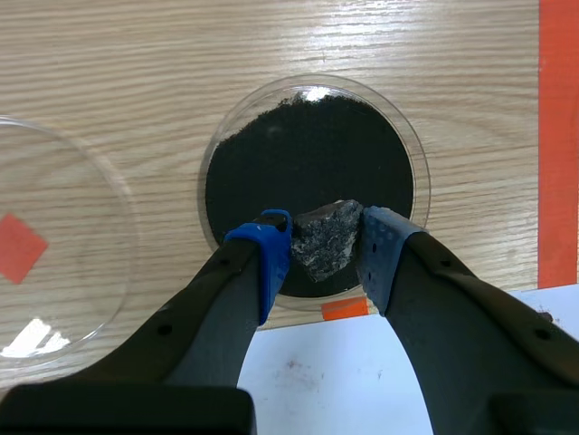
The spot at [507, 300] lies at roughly 0.079 metres from the camera.
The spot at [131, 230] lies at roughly 0.140 metres from the camera.
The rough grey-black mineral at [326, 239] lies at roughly 0.132 metres from the camera.
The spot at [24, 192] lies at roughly 0.134 metres from the camera.
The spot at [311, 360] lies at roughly 0.155 metres from the camera.
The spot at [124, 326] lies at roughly 0.144 metres from the camera.
